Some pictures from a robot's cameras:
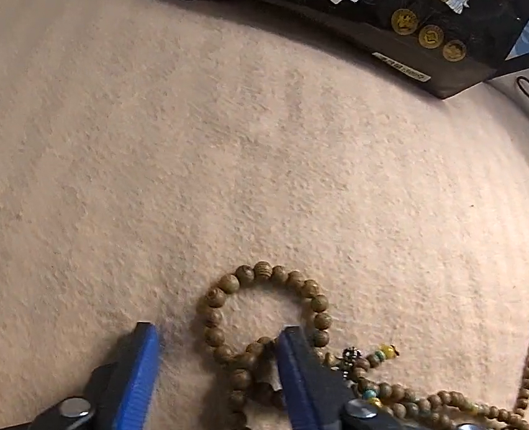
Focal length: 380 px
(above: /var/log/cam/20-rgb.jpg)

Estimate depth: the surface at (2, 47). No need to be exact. Around 137 mm.
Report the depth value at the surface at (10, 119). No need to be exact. Around 124 mm.
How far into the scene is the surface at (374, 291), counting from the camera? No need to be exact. Around 152 mm.
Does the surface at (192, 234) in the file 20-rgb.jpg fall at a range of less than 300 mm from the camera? Yes.
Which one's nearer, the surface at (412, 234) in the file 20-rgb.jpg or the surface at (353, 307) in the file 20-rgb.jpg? The surface at (353, 307) in the file 20-rgb.jpg.
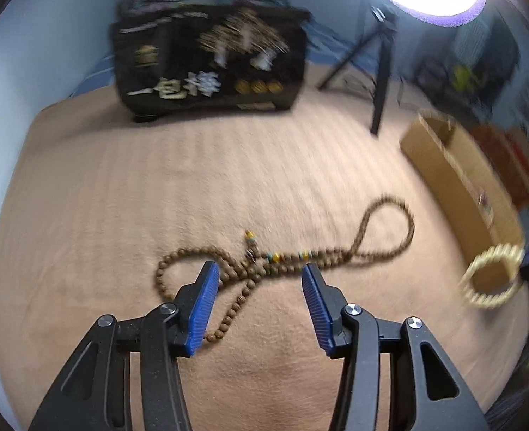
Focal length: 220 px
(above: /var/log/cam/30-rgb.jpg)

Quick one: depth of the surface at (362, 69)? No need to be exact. Around 464 mm.
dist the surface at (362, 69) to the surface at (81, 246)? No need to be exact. Around 702 mm.
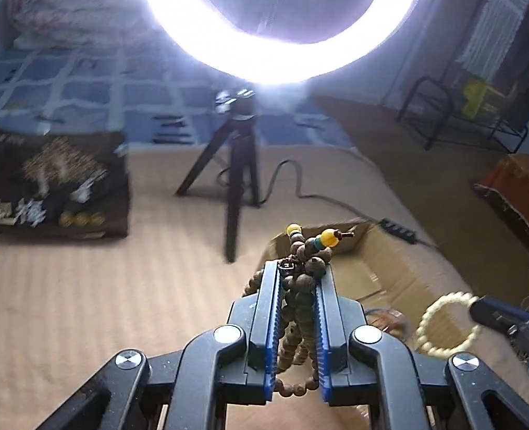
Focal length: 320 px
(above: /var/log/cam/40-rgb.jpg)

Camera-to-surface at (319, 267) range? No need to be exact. Around 111 mm.
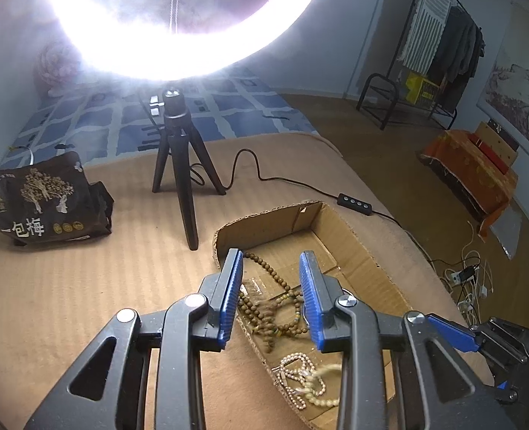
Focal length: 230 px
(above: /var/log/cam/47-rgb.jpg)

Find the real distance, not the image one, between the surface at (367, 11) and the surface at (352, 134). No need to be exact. Around 1147 mm.
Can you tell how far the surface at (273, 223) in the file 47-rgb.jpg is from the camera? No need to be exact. Around 308 mm.
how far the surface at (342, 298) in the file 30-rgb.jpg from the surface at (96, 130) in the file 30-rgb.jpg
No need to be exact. Around 339 mm.
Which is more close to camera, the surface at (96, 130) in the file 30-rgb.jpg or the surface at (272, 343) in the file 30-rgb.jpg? The surface at (272, 343) in the file 30-rgb.jpg.
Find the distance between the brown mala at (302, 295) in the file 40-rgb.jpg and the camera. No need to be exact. Around 109 mm.
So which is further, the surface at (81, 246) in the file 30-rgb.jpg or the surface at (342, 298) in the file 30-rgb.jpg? The surface at (81, 246) in the file 30-rgb.jpg.
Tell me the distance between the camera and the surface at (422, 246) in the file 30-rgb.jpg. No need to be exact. Around 191 mm.
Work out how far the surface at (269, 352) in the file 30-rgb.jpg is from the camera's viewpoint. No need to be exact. Around 134 mm.
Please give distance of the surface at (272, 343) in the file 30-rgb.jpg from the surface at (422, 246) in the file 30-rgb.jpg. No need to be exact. Around 185 mm.
